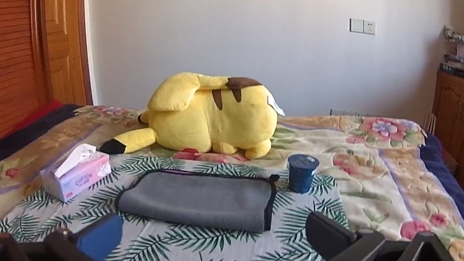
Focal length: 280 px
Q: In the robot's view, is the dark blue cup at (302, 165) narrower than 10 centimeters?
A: yes
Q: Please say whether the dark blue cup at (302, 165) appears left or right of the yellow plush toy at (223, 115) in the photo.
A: right
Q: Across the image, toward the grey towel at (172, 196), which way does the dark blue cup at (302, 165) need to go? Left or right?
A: left
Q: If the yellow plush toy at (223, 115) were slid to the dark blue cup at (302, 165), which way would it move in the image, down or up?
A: down
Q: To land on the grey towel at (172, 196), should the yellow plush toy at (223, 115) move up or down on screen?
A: down
